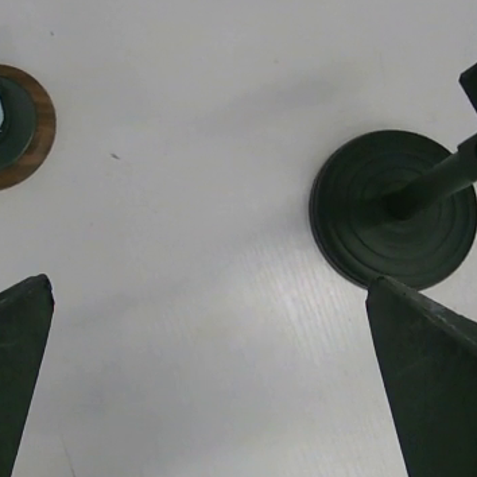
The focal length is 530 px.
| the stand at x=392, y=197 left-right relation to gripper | right |
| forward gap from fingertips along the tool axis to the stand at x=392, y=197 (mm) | 145 |
